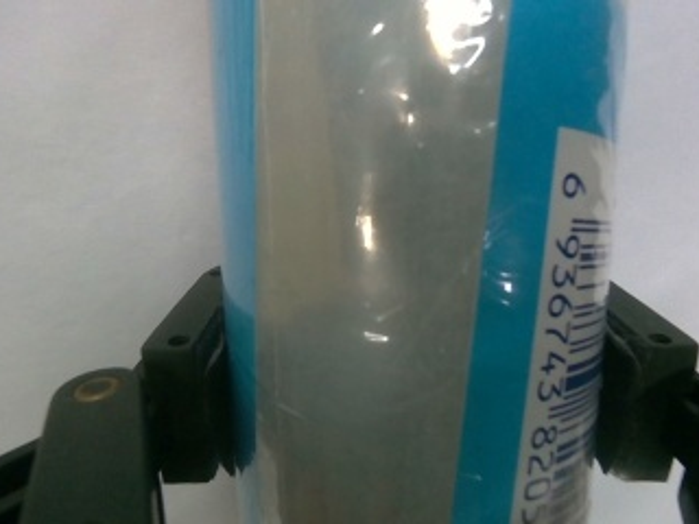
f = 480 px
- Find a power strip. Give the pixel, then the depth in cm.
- This image doesn't seem to have a power strip in it.
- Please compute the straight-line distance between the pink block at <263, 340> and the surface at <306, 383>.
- The camera can't see the pink block from here.
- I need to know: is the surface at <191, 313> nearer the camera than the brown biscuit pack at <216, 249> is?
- I can't tell, because I don't see any brown biscuit pack.
- Does this frame include the pack?
- Yep
